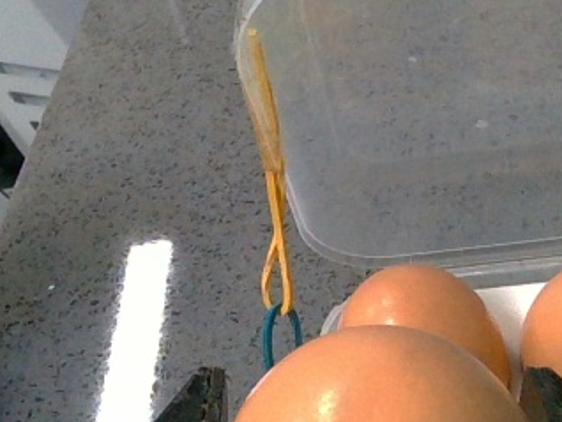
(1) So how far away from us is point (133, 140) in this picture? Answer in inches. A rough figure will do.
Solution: 13 inches
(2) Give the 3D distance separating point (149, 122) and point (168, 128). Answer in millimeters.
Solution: 13 millimeters
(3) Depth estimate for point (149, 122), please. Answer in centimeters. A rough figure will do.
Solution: 35 centimeters
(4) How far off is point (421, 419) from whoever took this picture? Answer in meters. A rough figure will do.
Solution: 0.07 meters
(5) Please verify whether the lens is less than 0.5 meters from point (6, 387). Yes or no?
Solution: yes
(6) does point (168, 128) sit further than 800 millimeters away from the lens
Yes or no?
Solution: no
